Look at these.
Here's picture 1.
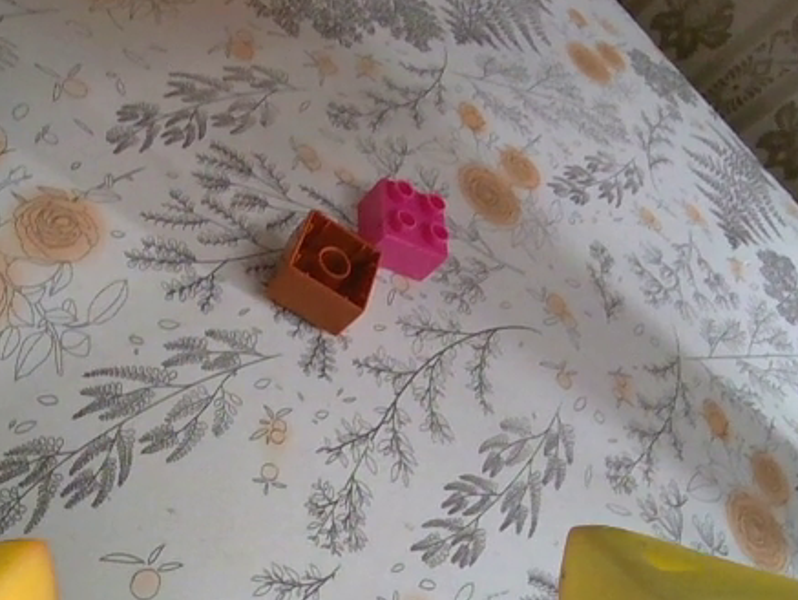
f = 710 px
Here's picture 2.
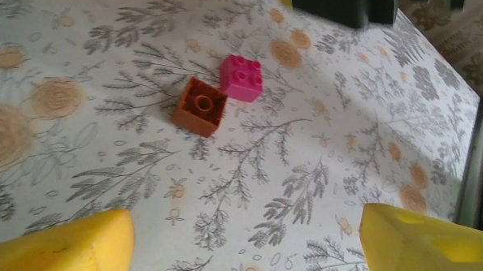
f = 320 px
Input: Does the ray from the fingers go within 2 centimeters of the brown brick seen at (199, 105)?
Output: No
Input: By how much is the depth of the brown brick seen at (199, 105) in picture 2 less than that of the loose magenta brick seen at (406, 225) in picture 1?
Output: 5 centimeters
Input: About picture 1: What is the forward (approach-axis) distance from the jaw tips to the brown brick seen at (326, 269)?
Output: Approx. 16 centimeters
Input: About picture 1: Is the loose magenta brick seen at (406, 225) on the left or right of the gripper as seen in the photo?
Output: Right
